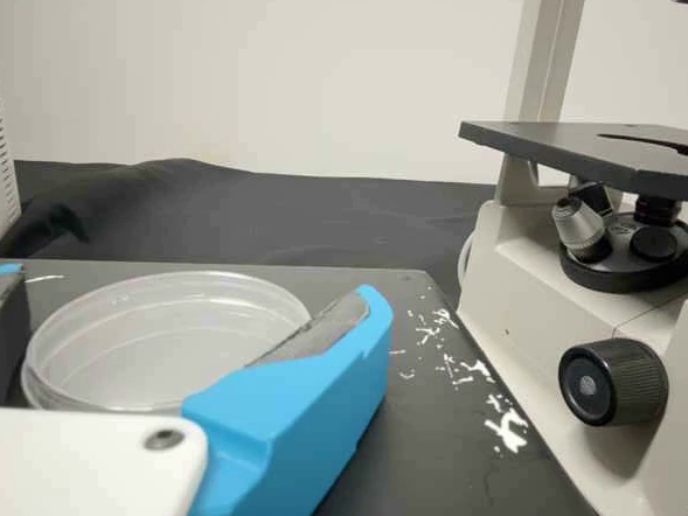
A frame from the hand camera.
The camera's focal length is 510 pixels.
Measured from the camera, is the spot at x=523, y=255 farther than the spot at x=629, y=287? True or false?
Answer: True
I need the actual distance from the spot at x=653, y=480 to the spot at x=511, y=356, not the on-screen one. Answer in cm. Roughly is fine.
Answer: 13 centimeters
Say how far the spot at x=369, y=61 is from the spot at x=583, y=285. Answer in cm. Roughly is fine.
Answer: 76 centimeters
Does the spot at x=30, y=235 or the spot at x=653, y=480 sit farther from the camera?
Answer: The spot at x=30, y=235
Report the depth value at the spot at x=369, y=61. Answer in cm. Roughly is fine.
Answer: 97 centimeters
